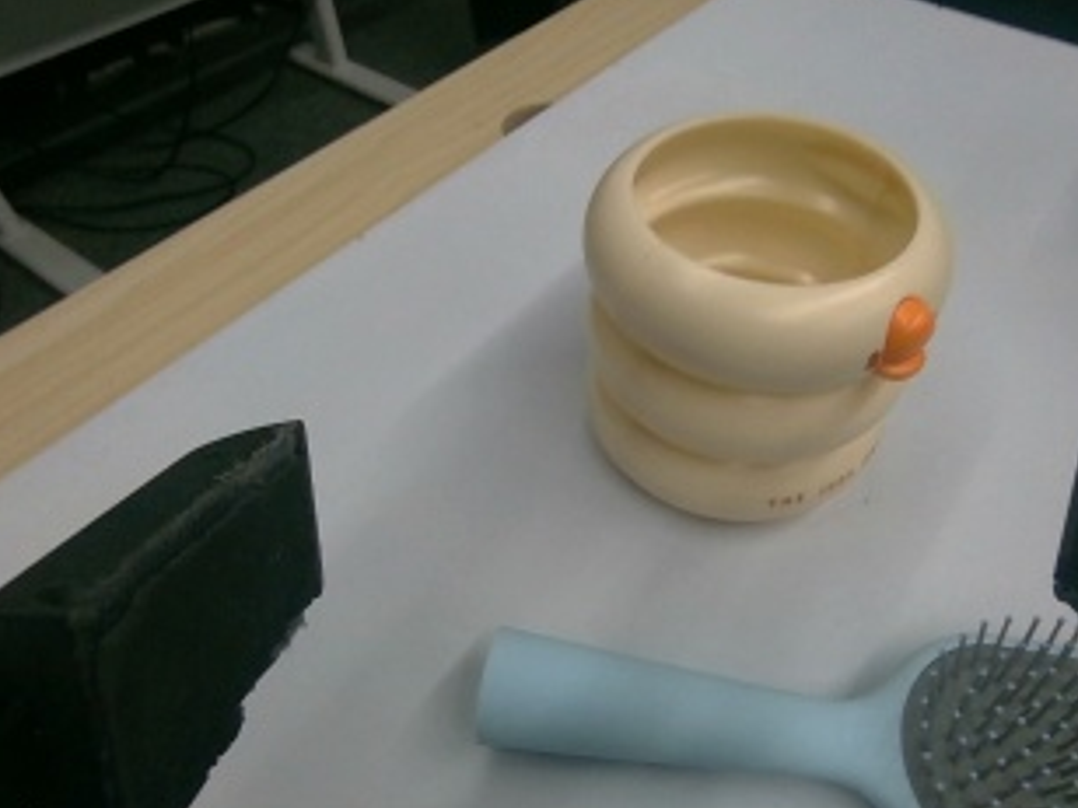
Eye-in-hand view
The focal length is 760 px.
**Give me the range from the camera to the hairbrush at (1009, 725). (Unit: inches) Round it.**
Approx. 7 in.

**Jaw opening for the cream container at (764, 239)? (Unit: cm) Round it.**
Approx. 9 cm.

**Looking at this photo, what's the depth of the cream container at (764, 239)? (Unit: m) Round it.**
Approx. 0.25 m.

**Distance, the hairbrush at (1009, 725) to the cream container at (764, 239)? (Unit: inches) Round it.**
Approx. 6 in.

